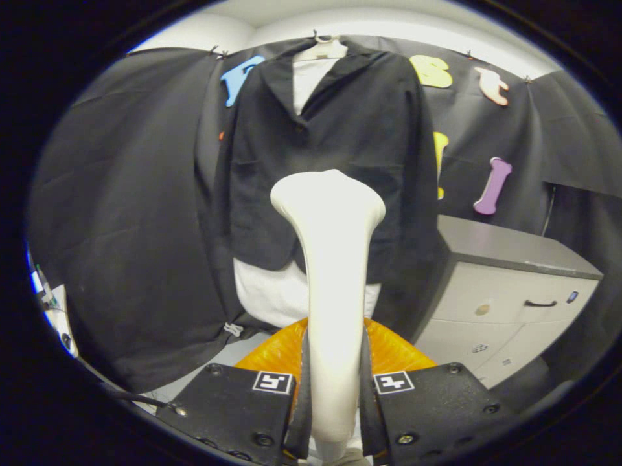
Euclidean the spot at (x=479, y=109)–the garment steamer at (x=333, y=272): 103.0 cm.
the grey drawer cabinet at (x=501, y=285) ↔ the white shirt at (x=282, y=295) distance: 43.3 cm.
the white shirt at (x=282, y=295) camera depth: 41.4 cm.
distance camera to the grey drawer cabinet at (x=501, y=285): 24.2 cm.
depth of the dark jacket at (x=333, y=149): 34.3 cm.
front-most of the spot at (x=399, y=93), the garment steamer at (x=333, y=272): The garment steamer at (x=333, y=272).
